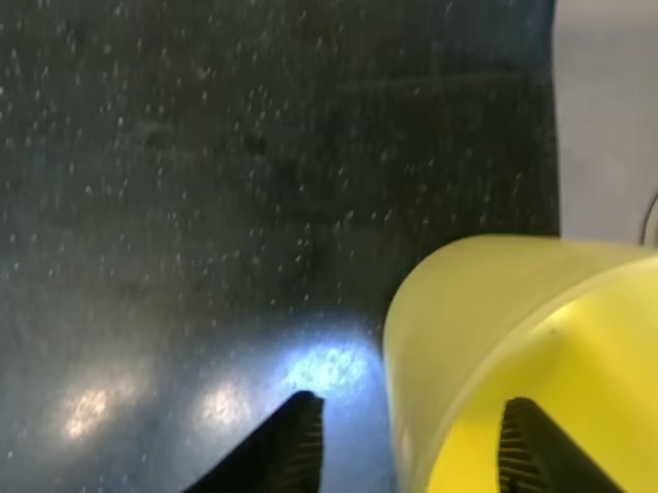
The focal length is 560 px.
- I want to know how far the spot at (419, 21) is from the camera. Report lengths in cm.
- 14.7 centimetres
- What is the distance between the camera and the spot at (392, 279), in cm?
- 15.5 centimetres
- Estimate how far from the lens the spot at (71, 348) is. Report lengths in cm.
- 14.5 centimetres
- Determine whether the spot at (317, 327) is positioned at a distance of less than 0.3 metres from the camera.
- yes
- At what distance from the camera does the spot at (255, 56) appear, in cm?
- 14.2 centimetres
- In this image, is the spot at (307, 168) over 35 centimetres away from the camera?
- no
